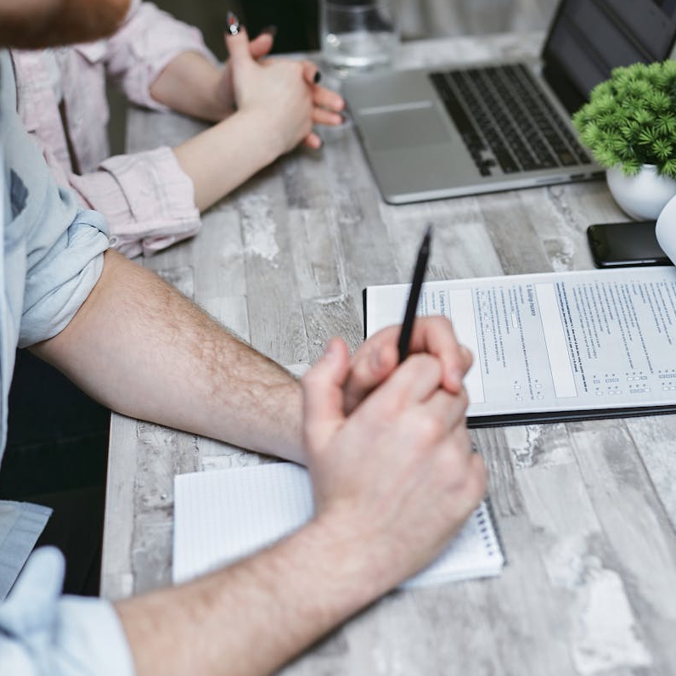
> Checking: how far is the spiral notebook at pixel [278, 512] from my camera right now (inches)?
The distance from the camera to the spiral notebook at pixel [278, 512] is 30.3 in.
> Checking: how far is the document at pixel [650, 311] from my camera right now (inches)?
The distance from the camera to the document at pixel [650, 311] is 35.0 in.
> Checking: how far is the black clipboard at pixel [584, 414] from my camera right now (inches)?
The distance from the camera to the black clipboard at pixel [584, 414] is 32.5 in.
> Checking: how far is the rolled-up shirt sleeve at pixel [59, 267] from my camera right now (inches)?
The distance from the camera to the rolled-up shirt sleeve at pixel [59, 267] is 33.6 in.
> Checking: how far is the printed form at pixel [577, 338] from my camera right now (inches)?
The distance from the camera to the printed form at pixel [577, 338] is 34.1 in.
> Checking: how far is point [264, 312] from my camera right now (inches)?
The distance from the camera to point [264, 312] is 36.3 in.
